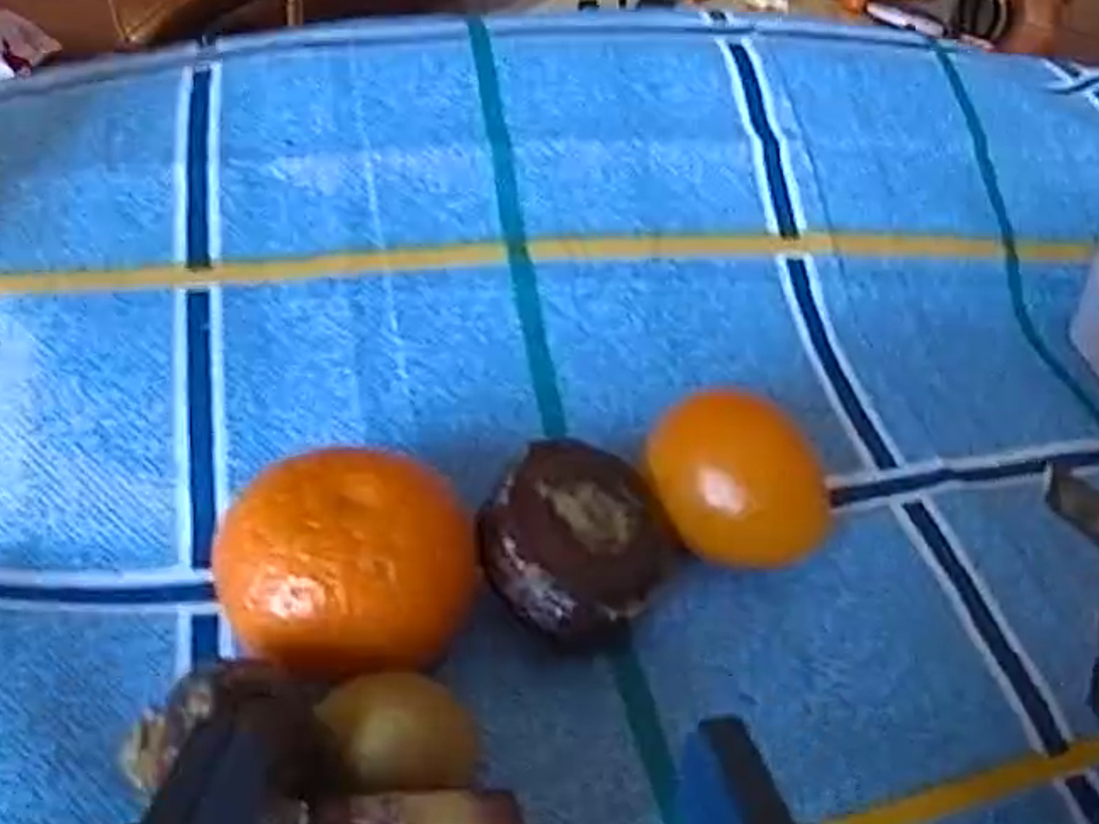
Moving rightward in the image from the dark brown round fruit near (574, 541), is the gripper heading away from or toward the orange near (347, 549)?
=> away from
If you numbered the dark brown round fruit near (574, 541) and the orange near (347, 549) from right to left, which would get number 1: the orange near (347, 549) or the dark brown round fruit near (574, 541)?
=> the dark brown round fruit
